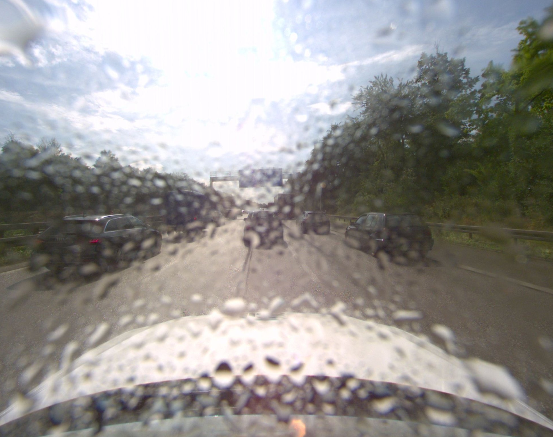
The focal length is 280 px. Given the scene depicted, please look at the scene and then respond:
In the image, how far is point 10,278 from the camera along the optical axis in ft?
19.7

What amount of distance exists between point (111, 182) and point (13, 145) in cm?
2491

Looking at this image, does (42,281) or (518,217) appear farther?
(518,217)

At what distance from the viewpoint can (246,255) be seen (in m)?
9.12

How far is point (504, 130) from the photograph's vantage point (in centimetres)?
1745

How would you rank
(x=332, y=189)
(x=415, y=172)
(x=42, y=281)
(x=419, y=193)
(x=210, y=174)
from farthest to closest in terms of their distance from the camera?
(x=332, y=189)
(x=210, y=174)
(x=415, y=172)
(x=419, y=193)
(x=42, y=281)

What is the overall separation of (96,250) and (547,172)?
1687 centimetres

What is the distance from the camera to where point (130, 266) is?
292 inches

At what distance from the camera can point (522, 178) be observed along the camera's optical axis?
1476 centimetres

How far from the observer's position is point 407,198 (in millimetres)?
26217

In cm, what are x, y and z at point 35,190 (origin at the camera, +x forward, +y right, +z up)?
(6516, -6063, 684)

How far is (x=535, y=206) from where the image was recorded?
13.6m

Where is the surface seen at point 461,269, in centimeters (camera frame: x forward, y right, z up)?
(698, 442, -120)

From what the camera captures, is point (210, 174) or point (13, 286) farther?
point (210, 174)

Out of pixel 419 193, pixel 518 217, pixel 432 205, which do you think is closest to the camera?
pixel 518 217

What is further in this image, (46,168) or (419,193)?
(46,168)

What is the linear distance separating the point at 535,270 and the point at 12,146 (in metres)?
90.0

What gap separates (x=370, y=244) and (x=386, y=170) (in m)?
31.6

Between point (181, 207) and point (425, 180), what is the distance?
21481 mm

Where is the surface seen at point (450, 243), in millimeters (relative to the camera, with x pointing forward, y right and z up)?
(12076, 7206, -1025)

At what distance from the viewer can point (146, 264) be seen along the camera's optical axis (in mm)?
7599

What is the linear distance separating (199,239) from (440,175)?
20464 mm

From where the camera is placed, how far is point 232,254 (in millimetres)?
9516
